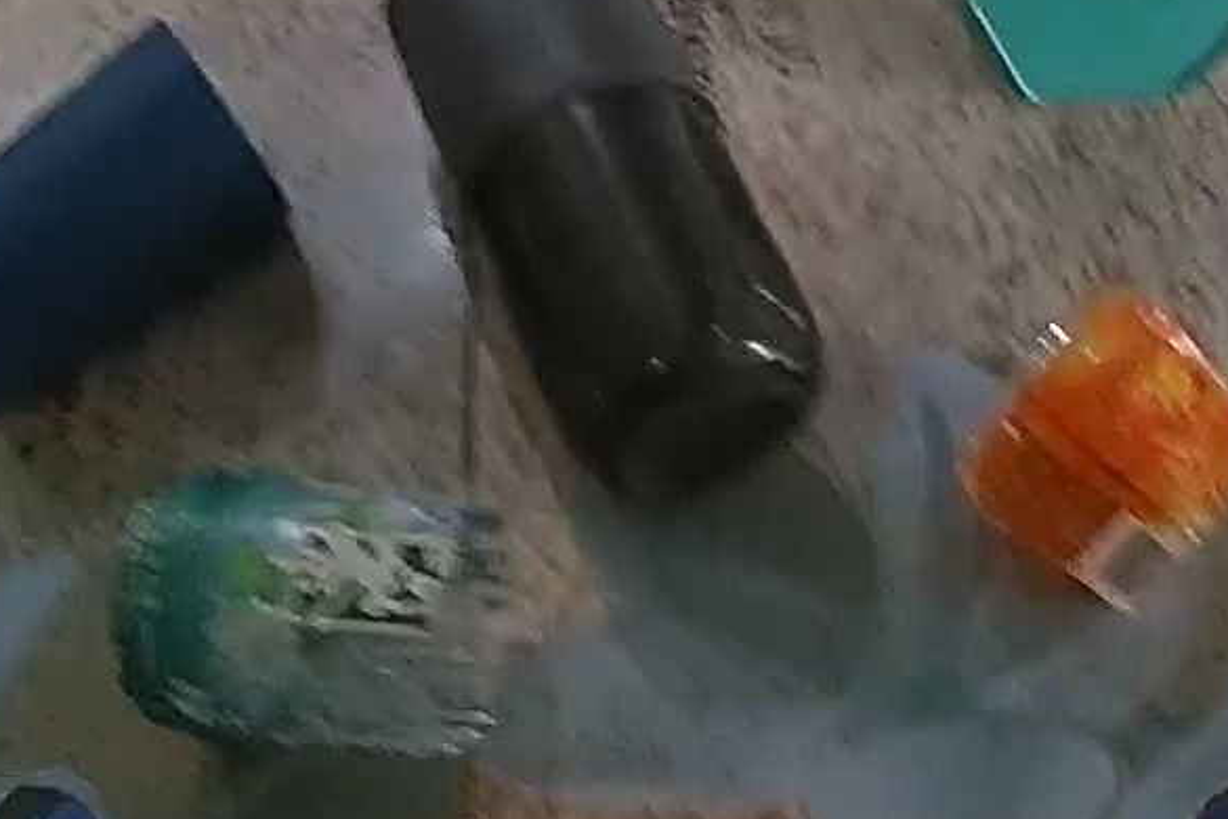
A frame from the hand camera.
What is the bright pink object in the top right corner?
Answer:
The object in the top right corner is teal, not pink.
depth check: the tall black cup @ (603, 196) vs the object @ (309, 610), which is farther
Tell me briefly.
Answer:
The tall black cup.
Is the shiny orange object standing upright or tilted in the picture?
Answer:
Tilted
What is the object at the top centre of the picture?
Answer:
It is a dark, glossy, black cylindrical object, like a tall cup or bottle.
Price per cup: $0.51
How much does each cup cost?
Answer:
$0.51
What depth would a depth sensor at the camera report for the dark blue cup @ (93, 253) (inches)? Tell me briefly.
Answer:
About 13.1 inches from the camera.
